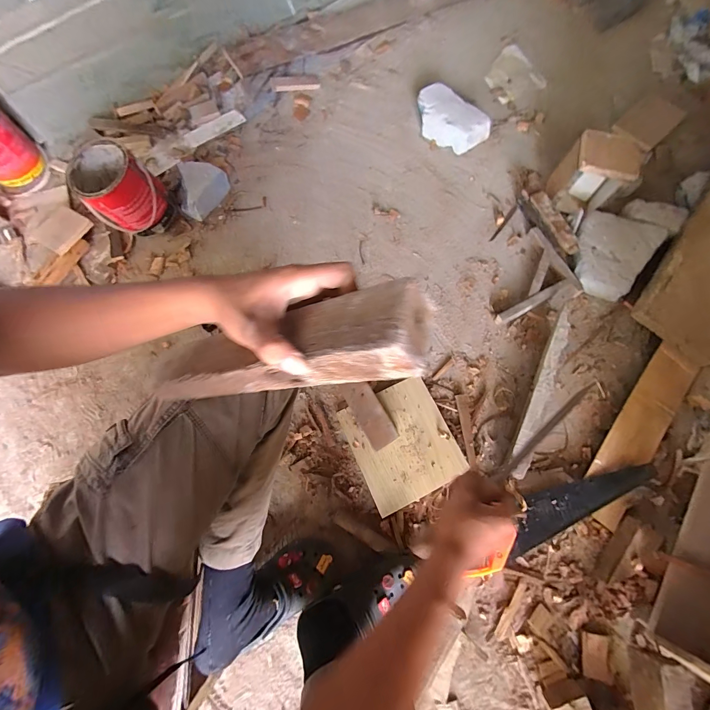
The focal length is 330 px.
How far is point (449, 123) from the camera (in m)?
0.895
